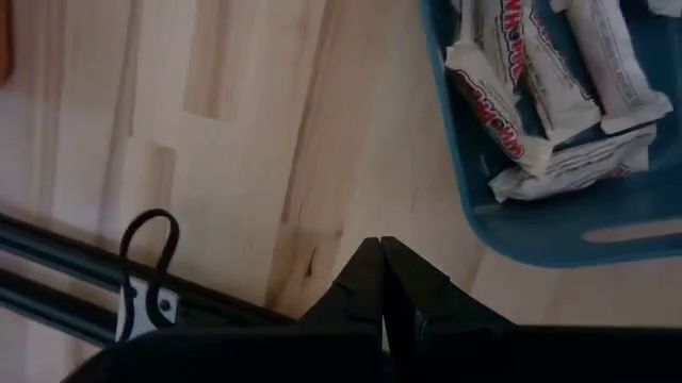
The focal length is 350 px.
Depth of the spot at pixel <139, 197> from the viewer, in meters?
Approx. 0.27 m
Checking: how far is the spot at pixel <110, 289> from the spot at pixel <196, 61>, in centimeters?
Approx. 19 cm
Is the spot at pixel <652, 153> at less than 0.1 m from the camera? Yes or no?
No
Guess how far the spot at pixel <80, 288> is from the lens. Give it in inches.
Approx. 11 in
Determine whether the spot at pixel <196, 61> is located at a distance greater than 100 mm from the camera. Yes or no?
Yes
